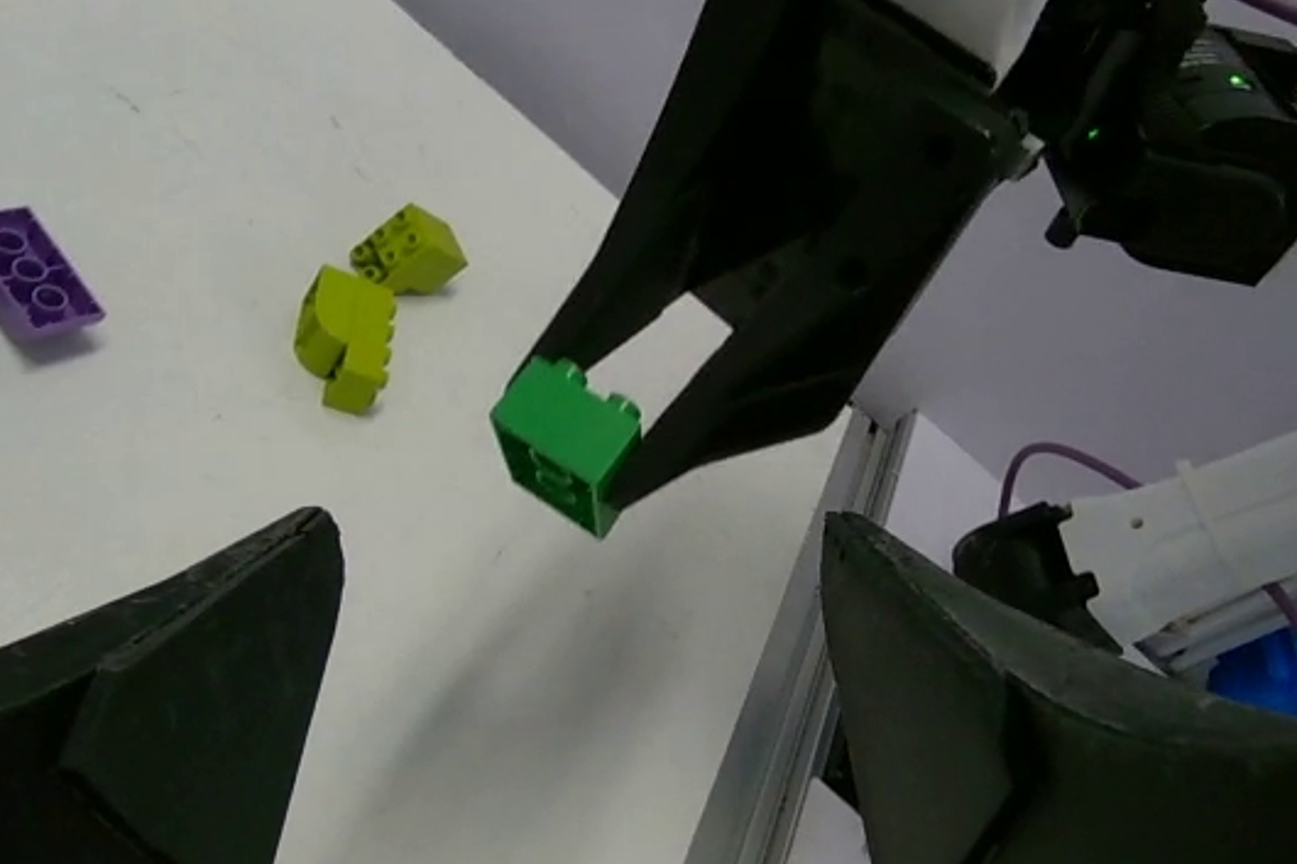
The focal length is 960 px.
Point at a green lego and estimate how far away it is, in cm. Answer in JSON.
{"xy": [566, 439], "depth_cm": 22.8}
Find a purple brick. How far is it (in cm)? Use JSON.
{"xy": [23, 277], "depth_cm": 39.9}
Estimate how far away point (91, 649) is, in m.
0.088
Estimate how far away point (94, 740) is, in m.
0.080
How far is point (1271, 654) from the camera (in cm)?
77.1
